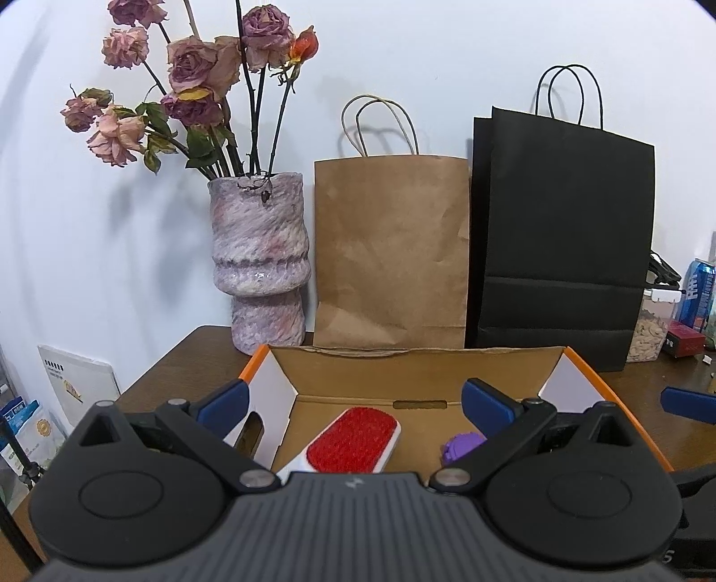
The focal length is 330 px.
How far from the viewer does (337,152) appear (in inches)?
17.58

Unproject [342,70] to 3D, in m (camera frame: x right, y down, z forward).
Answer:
(-0.019, -0.330, 0.400)

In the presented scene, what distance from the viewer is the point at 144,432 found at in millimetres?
78

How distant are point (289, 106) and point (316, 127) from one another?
0.055 m

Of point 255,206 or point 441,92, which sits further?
point 441,92

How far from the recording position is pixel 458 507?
0.050 metres

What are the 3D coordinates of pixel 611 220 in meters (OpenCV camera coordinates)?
(0.319, -0.098, 0.318)

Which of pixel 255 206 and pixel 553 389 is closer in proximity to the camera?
pixel 553 389

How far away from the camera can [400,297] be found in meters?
0.421

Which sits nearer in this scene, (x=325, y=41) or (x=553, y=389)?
(x=553, y=389)

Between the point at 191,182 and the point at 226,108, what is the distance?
243 mm

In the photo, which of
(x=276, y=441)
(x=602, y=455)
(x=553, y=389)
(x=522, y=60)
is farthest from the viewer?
(x=522, y=60)

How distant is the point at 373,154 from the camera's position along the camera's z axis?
1.447 ft

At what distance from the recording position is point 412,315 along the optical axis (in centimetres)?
42.1

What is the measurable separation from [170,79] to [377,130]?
28.7 cm

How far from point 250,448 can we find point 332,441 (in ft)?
0.234

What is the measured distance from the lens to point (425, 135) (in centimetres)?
42.1

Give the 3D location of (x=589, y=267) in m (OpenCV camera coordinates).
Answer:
(0.290, -0.040, 0.341)

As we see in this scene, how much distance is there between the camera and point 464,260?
1.317ft

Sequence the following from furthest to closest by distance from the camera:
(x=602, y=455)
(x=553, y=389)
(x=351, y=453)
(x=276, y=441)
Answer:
(x=553, y=389)
(x=276, y=441)
(x=351, y=453)
(x=602, y=455)

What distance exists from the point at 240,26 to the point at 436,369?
397mm

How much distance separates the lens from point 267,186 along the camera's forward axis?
357mm
